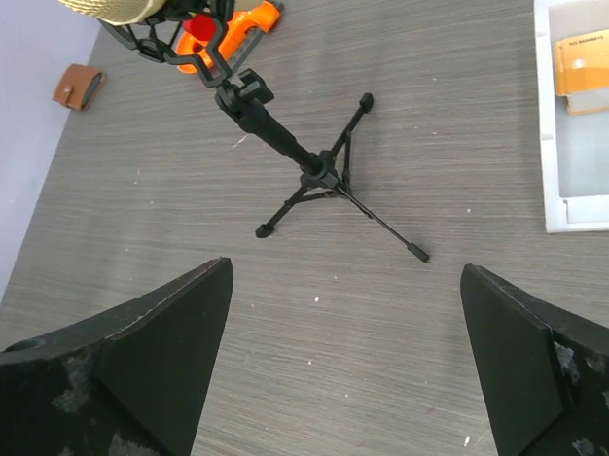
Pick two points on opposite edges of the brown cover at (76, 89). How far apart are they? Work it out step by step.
Physical size ≈ 8.1 cm
Endpoints: (68, 107), (88, 66)
Size in the image = √((88 − 68)² + (107 − 66)²) = 46 px
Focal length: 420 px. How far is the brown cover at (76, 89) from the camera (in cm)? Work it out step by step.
Distance = focal length × physical size / size in the image = 420 × 8.1 / 46 = 74.0 cm
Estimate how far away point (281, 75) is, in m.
0.545
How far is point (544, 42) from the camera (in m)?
0.321
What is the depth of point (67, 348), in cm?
7.1
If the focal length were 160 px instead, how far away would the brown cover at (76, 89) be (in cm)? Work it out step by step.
Distance = focal length × physical size / size in the image = 160 × 8.1 / 46 = 28.2 cm
